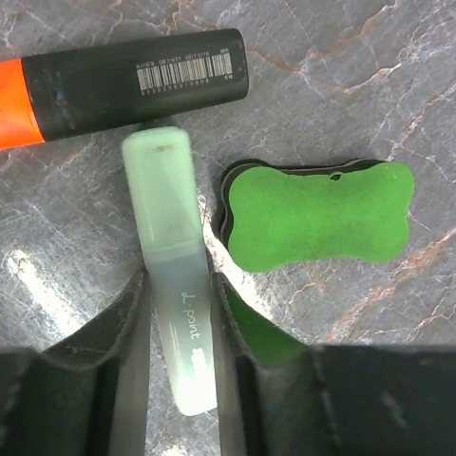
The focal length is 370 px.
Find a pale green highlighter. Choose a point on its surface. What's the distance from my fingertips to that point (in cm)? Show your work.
Where the fingertips would meet: at (183, 281), depth ~ 14.9 cm
Pale green highlighter: at (157, 154), depth ~ 11.8 cm
Ahead = object depth - fingertip depth = 11.8 - 14.9 = -3.1 cm
Right of the fingertips ~ -0.8 cm
Down from the fingertips ~ -4.4 cm
Total distance = sqrt(ahead**2 + right**2 + down**2) = sqrt((-3.1)**2 + (-0.8)**2 + (-4.4)**2) = 5.4 cm
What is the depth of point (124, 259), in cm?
15.1
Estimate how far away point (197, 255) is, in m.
0.132
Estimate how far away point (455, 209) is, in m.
0.165
